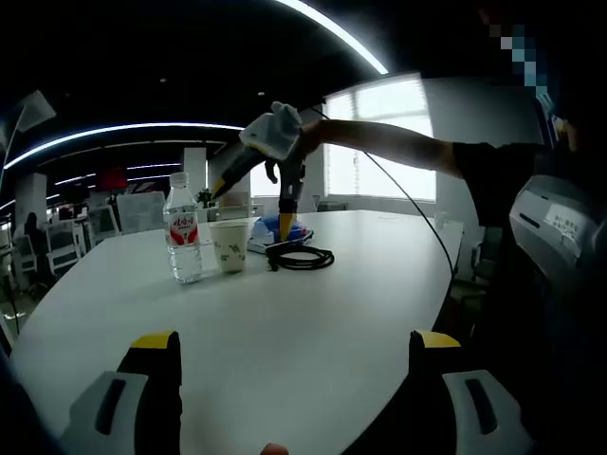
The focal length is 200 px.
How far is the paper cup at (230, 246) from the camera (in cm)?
35.2
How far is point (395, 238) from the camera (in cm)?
62.4
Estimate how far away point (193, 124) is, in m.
3.47
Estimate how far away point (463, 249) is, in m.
1.62
